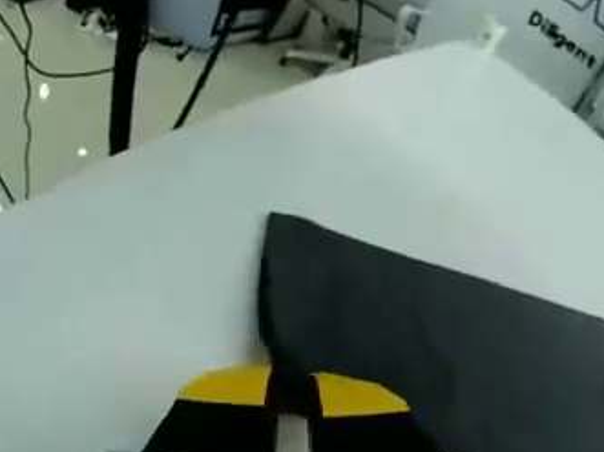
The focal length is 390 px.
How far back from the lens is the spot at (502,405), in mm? 164 mm
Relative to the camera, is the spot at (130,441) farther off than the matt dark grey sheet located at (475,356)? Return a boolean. false
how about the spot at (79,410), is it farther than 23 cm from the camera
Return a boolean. false
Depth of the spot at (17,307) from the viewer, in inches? 4.7 in
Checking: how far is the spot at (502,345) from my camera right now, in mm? 192 mm
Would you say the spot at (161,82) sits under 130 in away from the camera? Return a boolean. true
